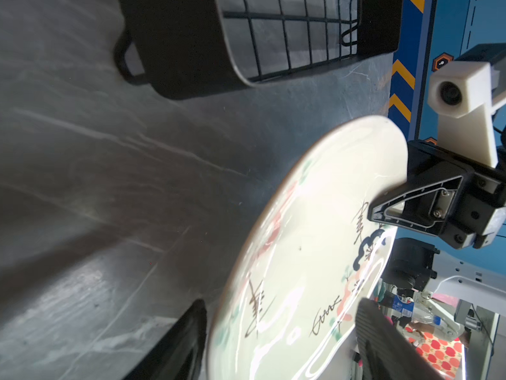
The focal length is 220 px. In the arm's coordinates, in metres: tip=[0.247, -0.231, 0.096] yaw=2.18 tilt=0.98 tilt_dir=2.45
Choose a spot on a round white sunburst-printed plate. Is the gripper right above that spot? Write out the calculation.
Round white sunburst-printed plate: at (315, 252)
Going straight down, the gripper lands at: (256, 294)
Offset right in the picture ≈ 0.063 m
Offset up in the picture ≈ -0.009 m (measured parallel to the ground, though from here the point appears above the landing spot)
Picture right, in the arm's axes = (cos(yaw), sin(yaw)) = (cos(2.18), sin(2.18)) = (-0.572, 0.820)
Picture up, in the arm's axes = (-sin(yaw), cos(yaw)) = (-0.820, -0.572)
Move = offset right * picture right + offset up * picture up = 0.063 * (-0.572, 0.820) + (-0.009) * (-0.820, -0.572) = (-0.029, 0.057) m
New position = tip + move = (0.247, -0.231) + (-0.029, 0.057) = (0.218, -0.174) m
Distance to move = sqrt((-0.029)^2 + 0.057^2) = 0.064 m
Lined up (within 0.02 m)? 0.064 >= 0.02, so no
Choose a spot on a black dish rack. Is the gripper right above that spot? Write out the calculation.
Black dish rack: at (212, 45)
Going straight down, the gripper lands at: (256, 294)
Offset right in the picture ≈ -0.021 m
Offset up in the picture ≈ 0.094 m
Picture right, in the arm's axes = (cos(yaw), sin(yaw)) = (cos(2.18), sin(2.18)) = (-0.572, 0.820)
Picture up, in the arm's axes = (-sin(yaw), cos(yaw)) = (-0.820, -0.572)
Move = offset right * picture right + offset up * picture up = -0.021 * (-0.572, 0.820) + 0.094 * (-0.820, -0.572) = (-0.065, -0.071) m
New position = tip + move = (0.247, -0.231) + (-0.065, -0.071) = (0.182, -0.302) m
Distance to move = sqrt((-0.065)^2 + (-0.071)^2) = 0.096 m
Lined up (within 0.02 m)? 0.096 >= 0.02, so no
